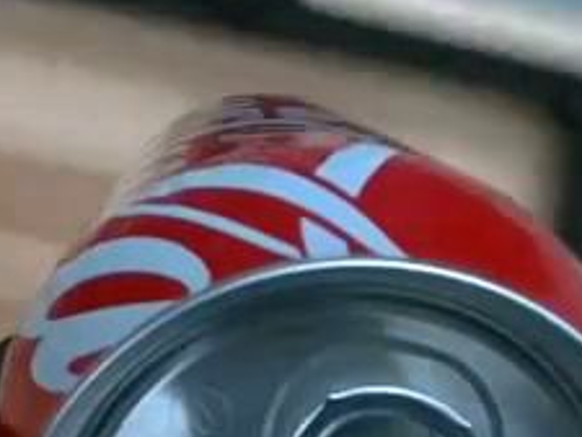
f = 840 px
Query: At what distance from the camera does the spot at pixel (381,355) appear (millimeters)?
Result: The camera is 75 millimetres from the spot at pixel (381,355).
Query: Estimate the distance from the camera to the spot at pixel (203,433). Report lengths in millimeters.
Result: Around 74 millimetres.
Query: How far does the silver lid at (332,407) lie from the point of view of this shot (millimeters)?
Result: Estimated at 74 millimetres.
